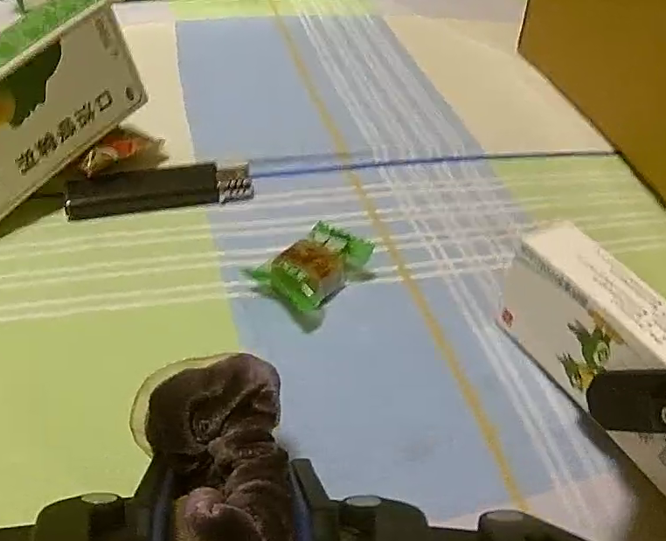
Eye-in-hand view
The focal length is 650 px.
The surface at [419, 27] is at a depth of 44.1 cm.
The surface at [403, 391] is at a depth of 21.3 cm.
The surface at [490, 107] is at a depth of 36.9 cm.
